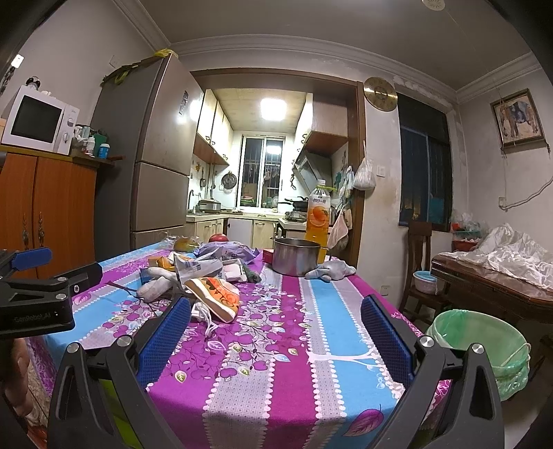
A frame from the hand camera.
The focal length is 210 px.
what depth is the grey work glove @ x=156, y=284 at
(A) 54.5 cm
(B) 34.6 cm
(C) 22.0 cm
(D) 14.0 cm
Answer: B
Estimate the depth separation of the crumpled printed wrapper @ x=196, y=268 relative to the flowered tablecloth @ x=269, y=363.
(A) 28.2 cm
(B) 14.8 cm
Answer: B
Is the separation between the white face mask @ x=203, y=315 and the camera under 10 cm?
(A) Yes
(B) No
Answer: B
Please determine whether the steel pot @ x=296, y=255 is closer to the camera than the orange-and-white snack wrapper @ x=216, y=291.
(A) No
(B) Yes
Answer: A
Work out how far the orange juice bottle @ x=318, y=215 is from the camera's viewpoint.
(A) 16.5 cm
(B) 35.4 cm
(C) 76.3 cm
Answer: C
Calculate the distance from the spot at x=165, y=254 to the crumpled printed wrapper @ x=196, y=268.
(A) 38.4 cm
(B) 19.5 cm
Answer: A
The spot at x=295, y=94 — depth?
(A) 480.9 cm
(B) 147.0 cm
(C) 323.9 cm
(D) 218.2 cm
Answer: D
Camera-wise, the spot at x=200, y=408 or the spot at x=165, y=254, which is closer?
(A) the spot at x=200, y=408
(B) the spot at x=165, y=254
Answer: A
